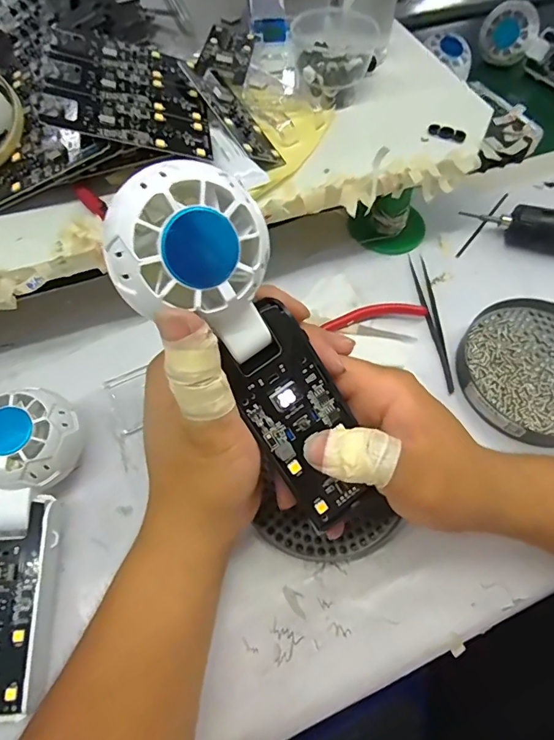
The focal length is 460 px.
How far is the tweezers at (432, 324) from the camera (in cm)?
37.3
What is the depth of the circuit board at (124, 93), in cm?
30.7
